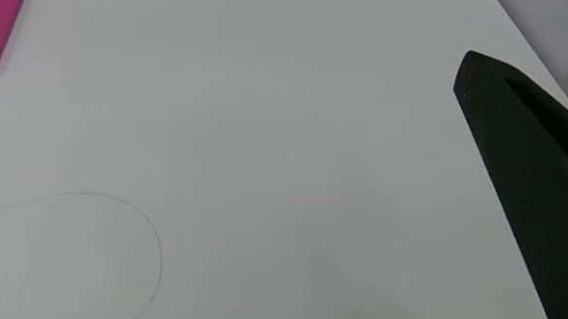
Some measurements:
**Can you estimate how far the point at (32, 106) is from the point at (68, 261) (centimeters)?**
Close to 10.5 centimeters.

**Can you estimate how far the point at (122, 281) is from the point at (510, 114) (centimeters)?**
Close to 18.8 centimeters.

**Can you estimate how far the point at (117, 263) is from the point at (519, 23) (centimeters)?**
Close to 33.1 centimeters.

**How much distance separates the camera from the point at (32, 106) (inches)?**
The point at (32, 106) sits about 12.6 inches away.

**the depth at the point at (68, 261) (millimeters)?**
The depth is 260 millimeters.

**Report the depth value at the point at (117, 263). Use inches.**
The depth is 10.4 inches.

